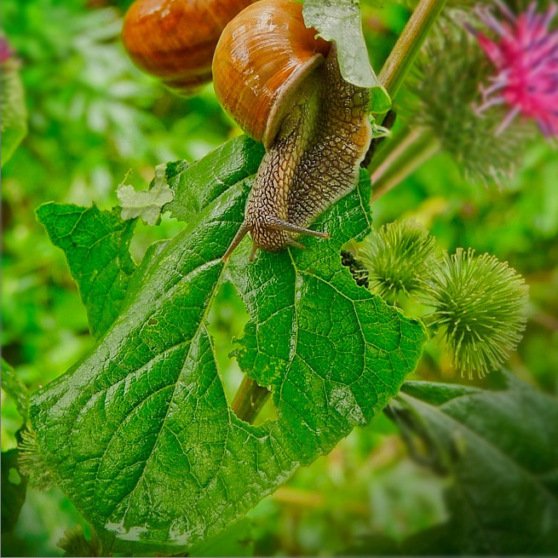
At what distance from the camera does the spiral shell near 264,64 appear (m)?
Maybe 0.245 meters.
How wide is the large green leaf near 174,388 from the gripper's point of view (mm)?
Around 104 millimeters, I'd say.
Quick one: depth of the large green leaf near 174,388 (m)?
0.253 meters, roughly.
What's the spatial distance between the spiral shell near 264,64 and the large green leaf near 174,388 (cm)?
approx 8.6 centimeters
